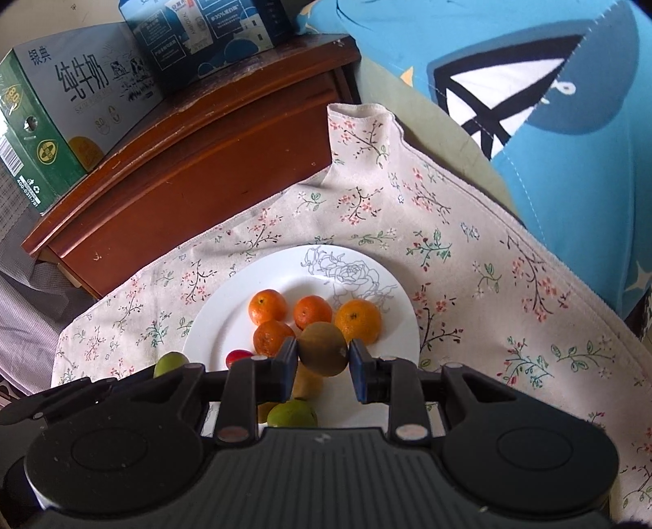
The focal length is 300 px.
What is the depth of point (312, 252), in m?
0.284
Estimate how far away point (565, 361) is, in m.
0.130
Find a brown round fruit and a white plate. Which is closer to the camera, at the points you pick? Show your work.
Brown round fruit: pixel (322, 344), depth ≈ 13.5 cm
White plate: pixel (338, 274), depth ≈ 26.3 cm
Compare the depths: 13.5 < 26.3
Closer to the camera: brown round fruit
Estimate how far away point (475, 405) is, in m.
0.063
